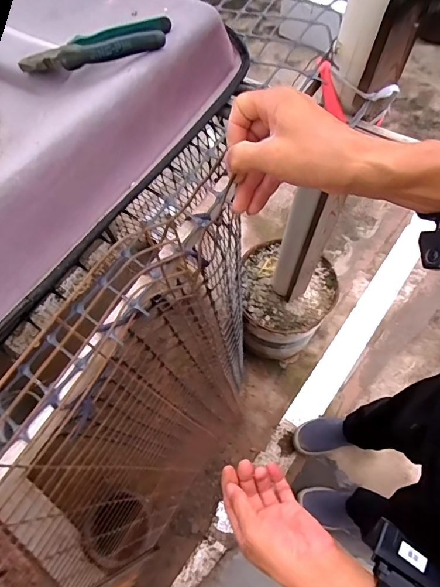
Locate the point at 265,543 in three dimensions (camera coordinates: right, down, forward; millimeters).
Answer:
(42, 231, 362)

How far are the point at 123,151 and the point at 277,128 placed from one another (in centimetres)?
18.6

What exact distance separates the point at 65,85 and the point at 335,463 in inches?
47.16

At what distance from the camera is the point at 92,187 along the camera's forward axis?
0.401 metres

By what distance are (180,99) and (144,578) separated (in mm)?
1244

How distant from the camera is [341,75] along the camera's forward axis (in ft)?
1.595

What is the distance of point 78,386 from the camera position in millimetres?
361

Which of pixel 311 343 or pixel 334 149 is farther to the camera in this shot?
pixel 311 343

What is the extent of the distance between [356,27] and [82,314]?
1.416ft

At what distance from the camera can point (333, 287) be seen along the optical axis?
1.103m

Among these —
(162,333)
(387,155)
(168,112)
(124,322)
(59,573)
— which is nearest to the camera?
(387,155)

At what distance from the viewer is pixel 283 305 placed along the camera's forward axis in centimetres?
108.2

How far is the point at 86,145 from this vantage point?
392 millimetres

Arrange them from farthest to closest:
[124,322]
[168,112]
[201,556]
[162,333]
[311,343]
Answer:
[311,343]
[201,556]
[162,333]
[168,112]
[124,322]

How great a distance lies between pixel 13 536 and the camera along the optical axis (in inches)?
36.22

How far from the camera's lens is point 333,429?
1.184 metres

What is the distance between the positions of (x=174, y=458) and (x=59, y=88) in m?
0.924

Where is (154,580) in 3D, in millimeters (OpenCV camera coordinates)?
(-186, 818, 1119)

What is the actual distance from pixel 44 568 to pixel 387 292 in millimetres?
1274

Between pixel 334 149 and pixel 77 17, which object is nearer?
pixel 334 149

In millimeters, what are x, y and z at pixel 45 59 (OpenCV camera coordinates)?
(-209, -280, 470)

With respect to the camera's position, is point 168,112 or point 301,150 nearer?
point 301,150

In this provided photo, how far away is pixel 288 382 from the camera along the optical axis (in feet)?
4.370
